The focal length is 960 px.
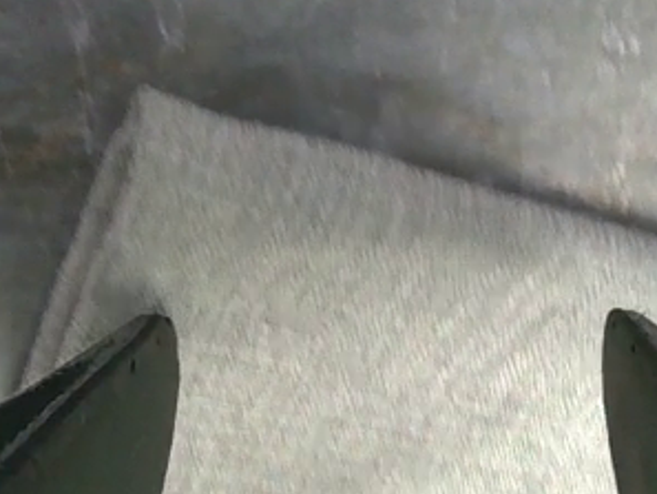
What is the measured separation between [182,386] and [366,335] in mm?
32

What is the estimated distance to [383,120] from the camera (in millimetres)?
151

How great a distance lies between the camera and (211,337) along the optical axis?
16.1 centimetres

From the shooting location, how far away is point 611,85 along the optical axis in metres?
0.158

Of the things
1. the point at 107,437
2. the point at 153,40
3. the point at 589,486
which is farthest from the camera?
the point at 589,486

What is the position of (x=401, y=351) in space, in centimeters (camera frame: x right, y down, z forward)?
(1.3, 1.8, 17.1)

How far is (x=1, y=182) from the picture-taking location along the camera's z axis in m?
0.141

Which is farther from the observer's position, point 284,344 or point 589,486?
point 589,486

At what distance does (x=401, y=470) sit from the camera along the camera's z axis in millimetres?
183

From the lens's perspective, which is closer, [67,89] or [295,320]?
[67,89]

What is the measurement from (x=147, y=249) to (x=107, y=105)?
0.078 feet

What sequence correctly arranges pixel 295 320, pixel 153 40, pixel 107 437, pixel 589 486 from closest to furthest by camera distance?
pixel 107 437
pixel 153 40
pixel 295 320
pixel 589 486

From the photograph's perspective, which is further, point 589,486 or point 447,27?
point 589,486

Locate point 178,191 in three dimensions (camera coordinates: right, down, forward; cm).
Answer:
(-2.3, -0.9, 14.8)

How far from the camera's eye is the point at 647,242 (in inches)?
6.83

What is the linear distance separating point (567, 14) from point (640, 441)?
0.068 meters

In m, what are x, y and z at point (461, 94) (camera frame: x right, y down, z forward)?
(0.021, -0.025, 0.152)

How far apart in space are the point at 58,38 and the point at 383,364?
78mm

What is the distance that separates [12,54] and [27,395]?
49mm

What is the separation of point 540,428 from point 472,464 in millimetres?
15

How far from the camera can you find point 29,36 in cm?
13.3

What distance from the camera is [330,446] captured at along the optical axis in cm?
17.6

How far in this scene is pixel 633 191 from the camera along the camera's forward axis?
16.8cm
